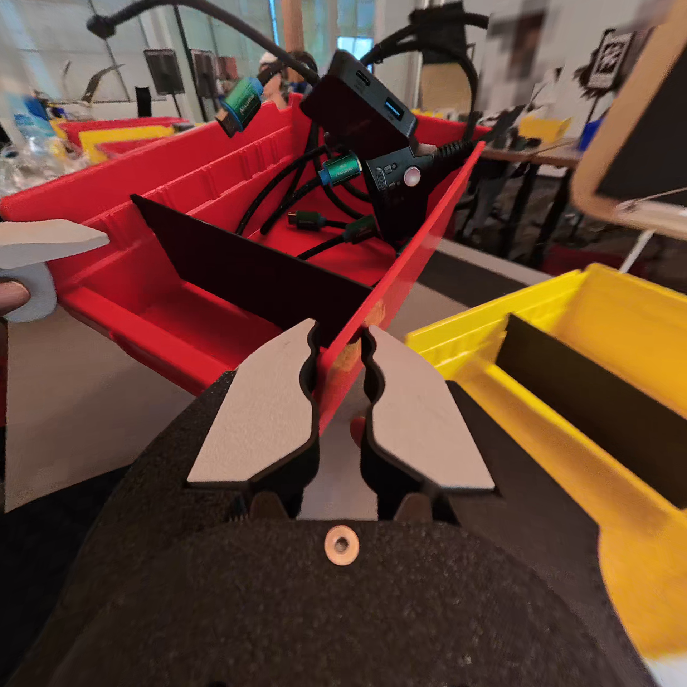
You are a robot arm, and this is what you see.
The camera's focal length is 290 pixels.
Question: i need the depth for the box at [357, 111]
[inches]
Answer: 7.1

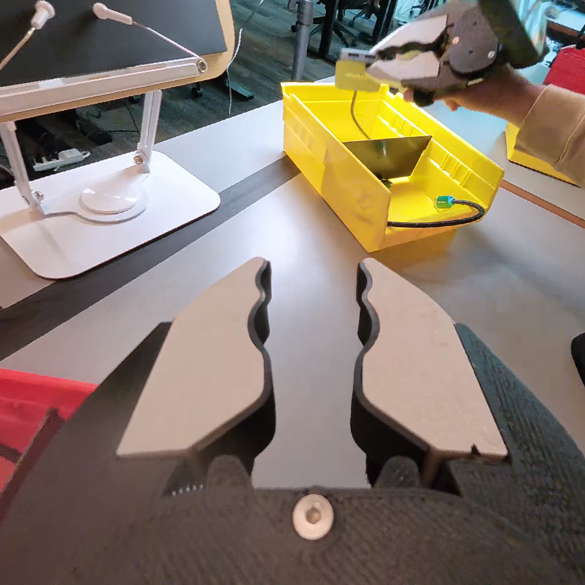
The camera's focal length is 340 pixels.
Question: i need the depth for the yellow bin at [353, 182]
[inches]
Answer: 16.6

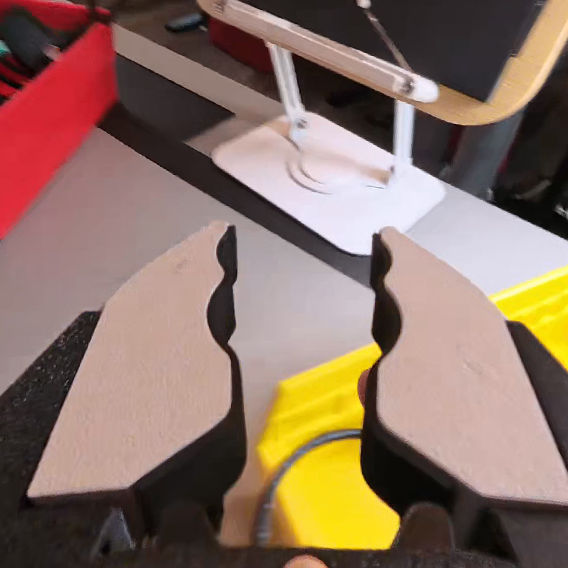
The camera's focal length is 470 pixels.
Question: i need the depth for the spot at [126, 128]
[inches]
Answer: 22.0

